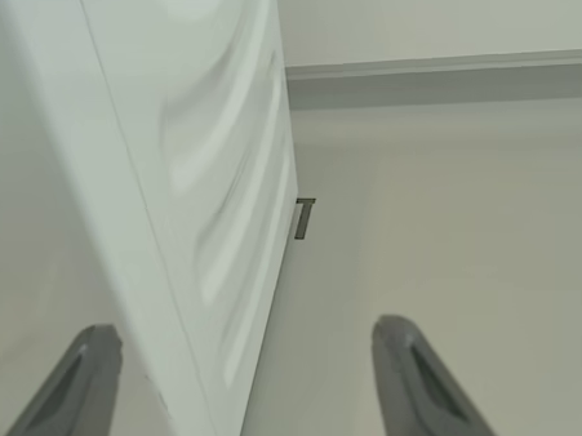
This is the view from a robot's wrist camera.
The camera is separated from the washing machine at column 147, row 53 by 13 inches.
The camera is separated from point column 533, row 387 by 22 inches.
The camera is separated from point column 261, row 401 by 23 inches.
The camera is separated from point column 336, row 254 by 28 inches.
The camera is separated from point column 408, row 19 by 32 inches.
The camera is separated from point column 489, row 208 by 29 inches.
